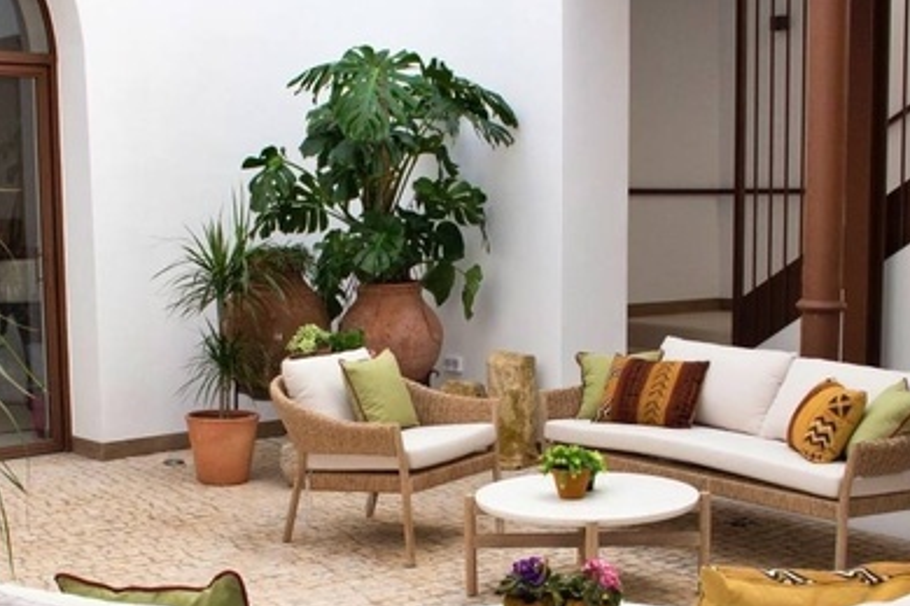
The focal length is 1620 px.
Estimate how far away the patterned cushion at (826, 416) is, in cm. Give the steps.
Endpoints: (843, 385), (806, 460)
Actual size ≈ 31.8 cm
Size in pixels = √((843 - 806)² + (460 - 385)²) = 84 px
Distance from the camera = focal length × actual size / size in pixels = 1620 × 31.8 / 84 = 613.3 cm
